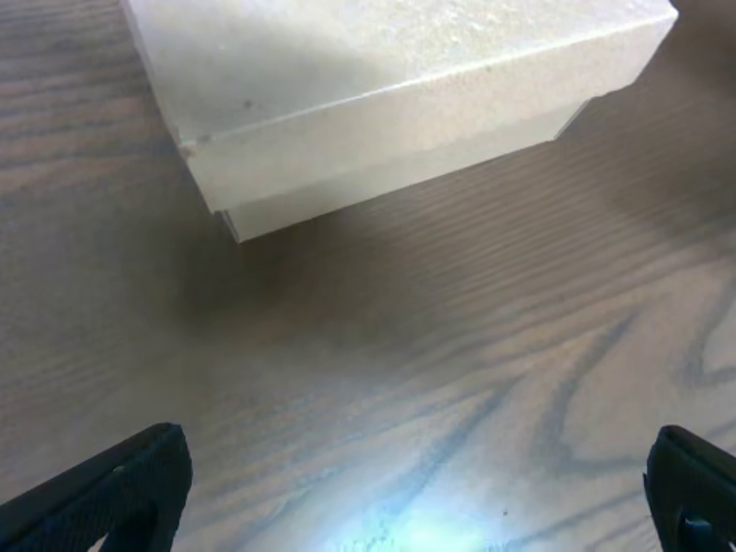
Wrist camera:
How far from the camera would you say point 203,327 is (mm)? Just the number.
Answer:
244
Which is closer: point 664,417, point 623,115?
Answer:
point 664,417
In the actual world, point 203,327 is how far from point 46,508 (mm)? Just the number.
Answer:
181
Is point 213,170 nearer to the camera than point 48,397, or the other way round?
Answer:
point 213,170
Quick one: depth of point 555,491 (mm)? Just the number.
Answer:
238
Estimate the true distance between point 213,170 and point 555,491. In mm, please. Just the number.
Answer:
213
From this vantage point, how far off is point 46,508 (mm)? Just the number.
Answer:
66
